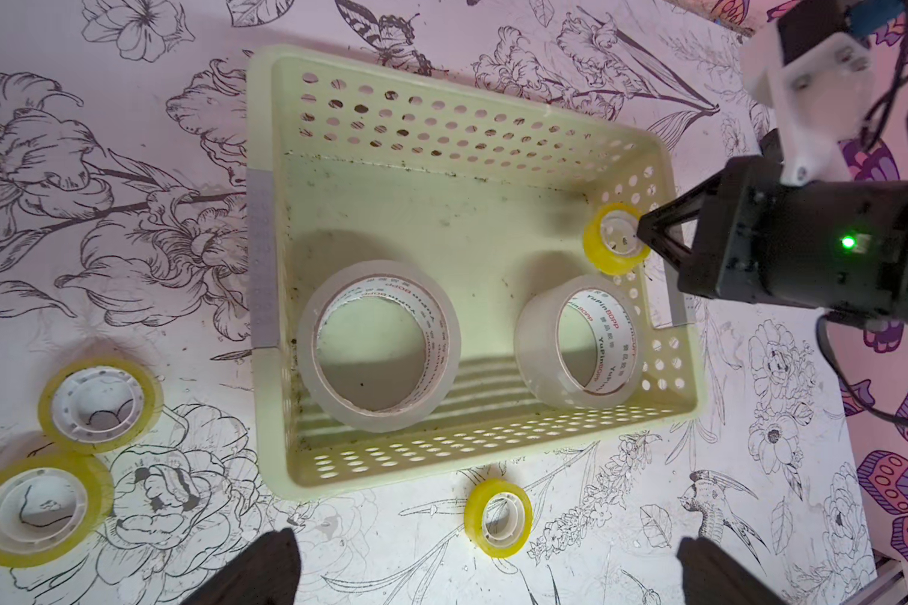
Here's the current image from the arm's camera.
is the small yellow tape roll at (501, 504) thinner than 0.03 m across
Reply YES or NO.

NO

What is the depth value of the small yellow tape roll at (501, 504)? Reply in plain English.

I'd say 0.313 m.

